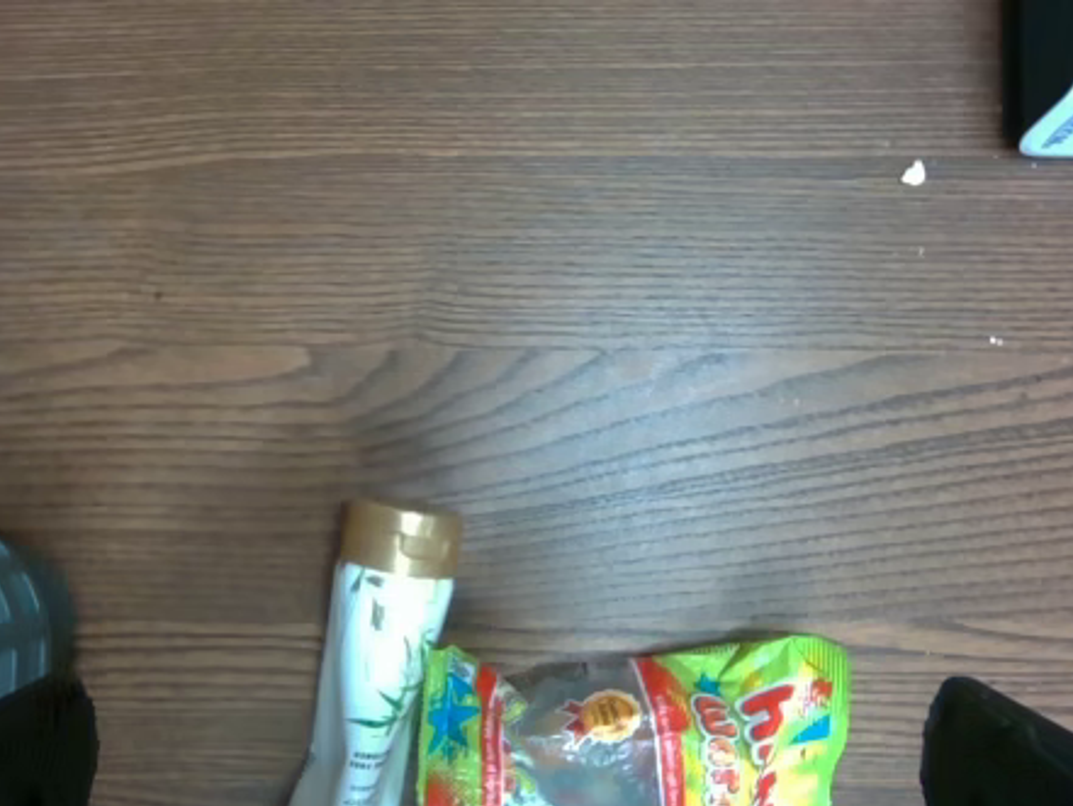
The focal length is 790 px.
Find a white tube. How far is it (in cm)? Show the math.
Position in the image: (402, 539)
Opposite edges: (320, 686), (415, 708)
Size in pixels = √((415 - 320)² + (708 - 686)²) = 98 px
Real size ≈ 3.9 cm
Distance = focal length × real size / size in pixels = 790 × 3.9 / 98 = 31.4 cm
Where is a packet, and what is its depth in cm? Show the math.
Position in the image: (619, 765)
Opposite edges: (419, 756), (838, 756)
Size in pixels = 838 - 419 = 419 px
Real size ≈ 17.1 cm
Distance = focal length × real size / size in pixels = 790 × 17.1 / 419 = 32.2 cm
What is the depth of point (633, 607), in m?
0.350
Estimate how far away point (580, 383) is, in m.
0.356
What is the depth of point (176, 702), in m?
0.344
